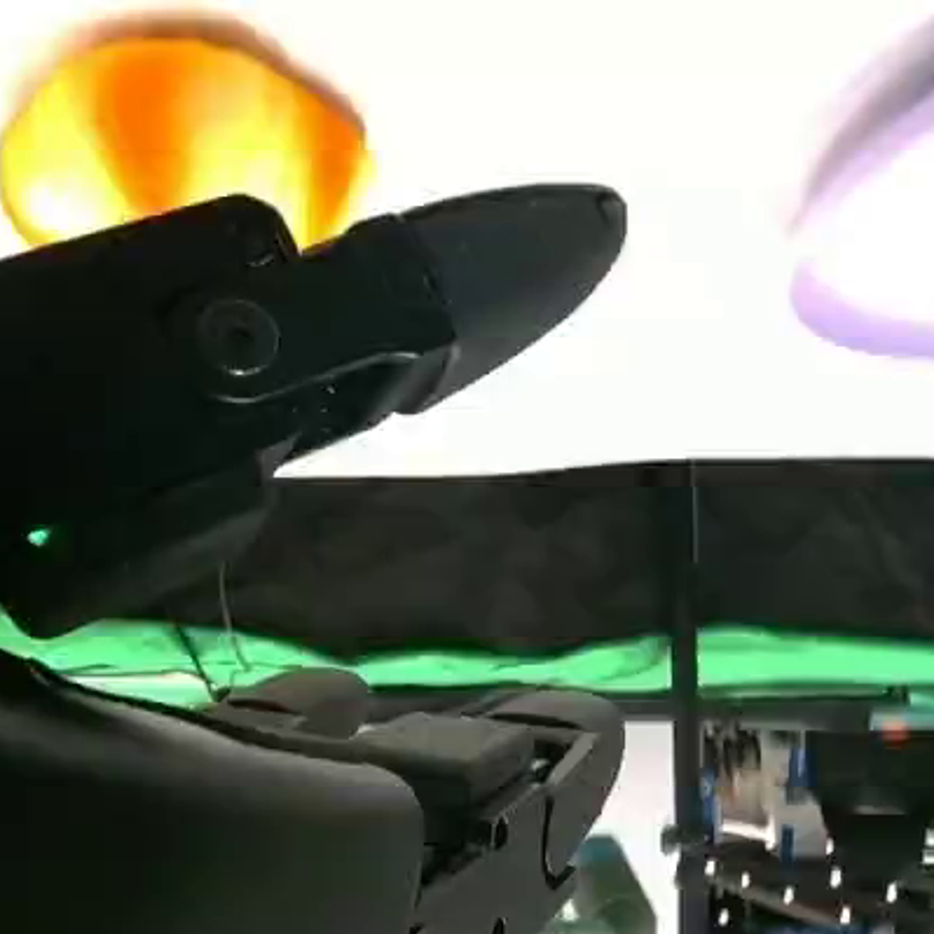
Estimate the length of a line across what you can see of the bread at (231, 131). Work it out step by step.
Actual size ≈ 9.4 cm
Opposite edges: (3, 131), (364, 131)
Size in the image = 364 - 3 = 361 px
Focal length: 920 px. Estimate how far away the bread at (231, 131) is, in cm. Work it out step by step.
Distance from the camera = focal length · actual size / size in the image = 920 · 9.4 / 361 = 24.0 cm
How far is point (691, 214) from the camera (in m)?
0.31
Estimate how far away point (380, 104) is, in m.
0.25
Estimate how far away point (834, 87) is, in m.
0.24
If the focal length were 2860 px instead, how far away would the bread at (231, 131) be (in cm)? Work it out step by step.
Distance from the camera = focal length · actual size / size in the image = 2860 · 9.4 / 361 = 74.5 cm
